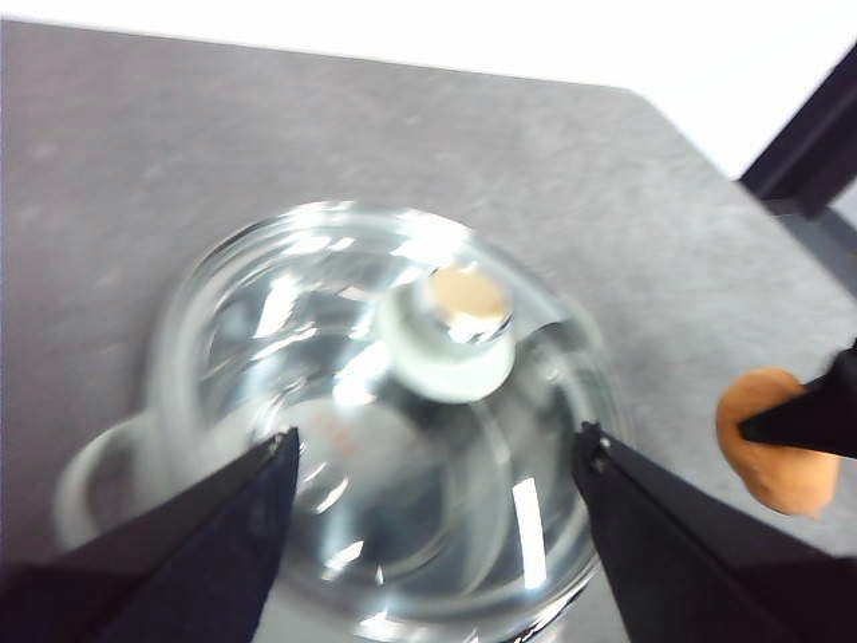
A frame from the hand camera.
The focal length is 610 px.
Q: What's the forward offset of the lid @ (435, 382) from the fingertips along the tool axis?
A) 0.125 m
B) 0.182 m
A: A
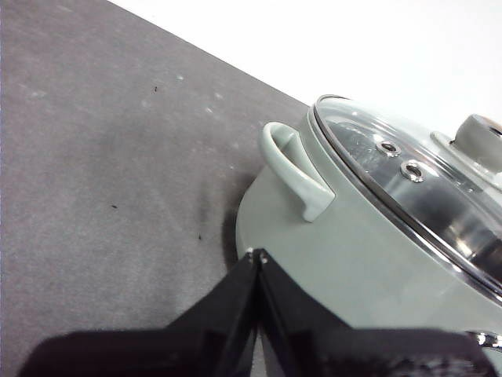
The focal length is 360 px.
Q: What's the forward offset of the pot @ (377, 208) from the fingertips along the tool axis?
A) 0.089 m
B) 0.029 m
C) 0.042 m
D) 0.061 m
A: D
